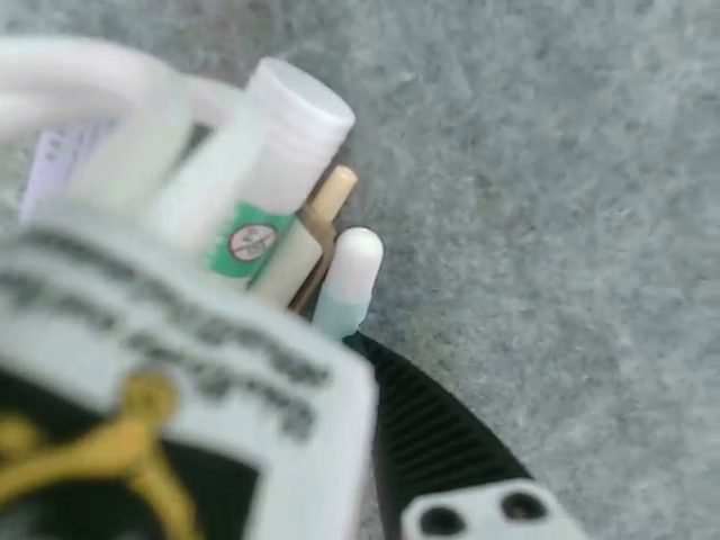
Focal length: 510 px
Find the real distance, not the image one, between the point at (503, 349) and the white-capped pale green pen @ (354, 263). Give it in cm. No need to be exact. Answer: 4 cm
What depth would a depth sensor at the camera report for the white-capped pale green pen @ (354, 263) (cm)? No need to be exact. Answer: 11 cm
camera to the green label @ (250, 239) distance pls
Give it in cm. No need to be exact. Answer: 10 cm
Say whether the point at (435, 493) sits closer to the lens than the point at (513, 306) does. Answer: yes
From the green label @ (250, 239), how far is the point at (556, 151) (cm)? No need to be exact. Answer: 6 cm
